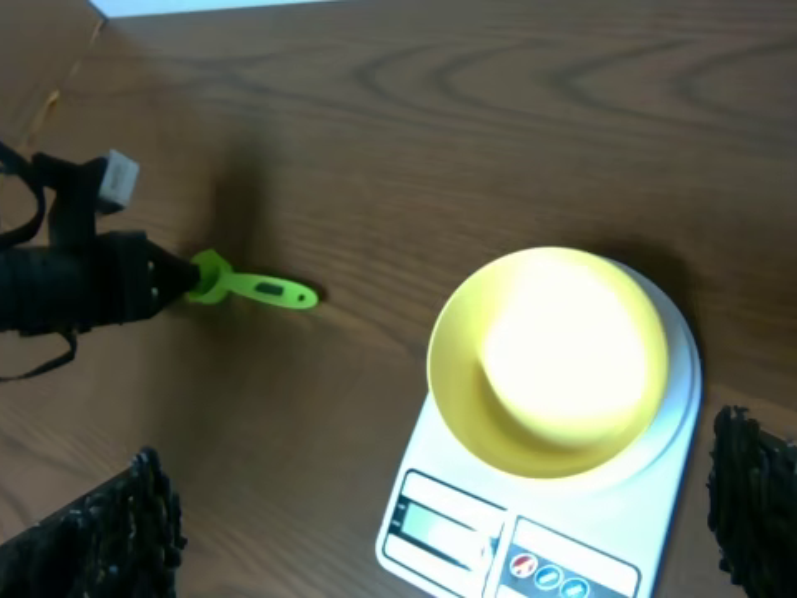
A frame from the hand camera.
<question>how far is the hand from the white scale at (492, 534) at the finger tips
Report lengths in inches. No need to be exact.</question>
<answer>It measures 9in.</answer>
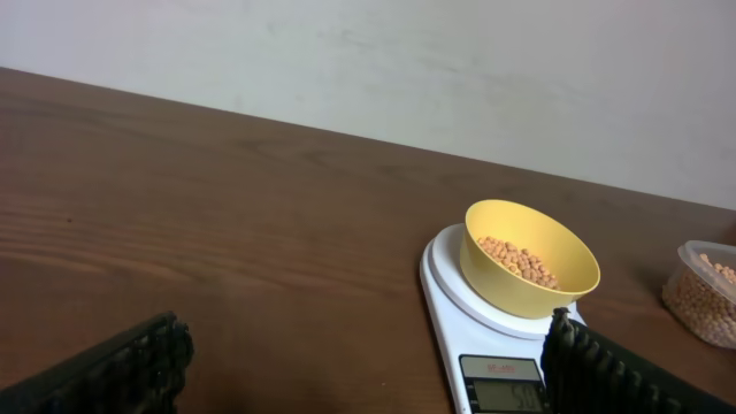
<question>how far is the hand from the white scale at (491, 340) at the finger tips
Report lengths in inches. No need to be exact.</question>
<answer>It measures 9in.</answer>
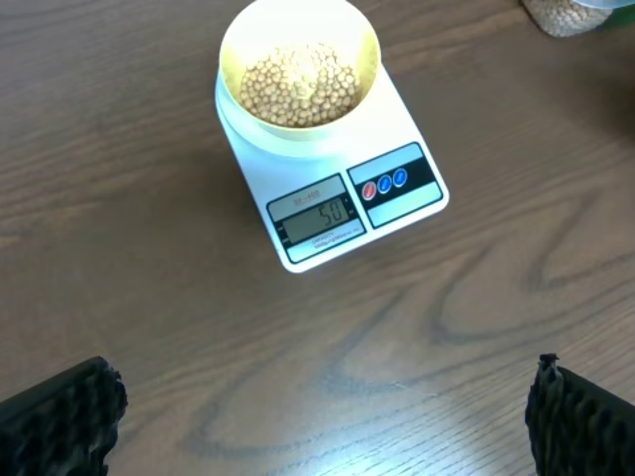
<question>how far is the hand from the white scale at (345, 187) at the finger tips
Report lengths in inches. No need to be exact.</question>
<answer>It measures 11in.</answer>
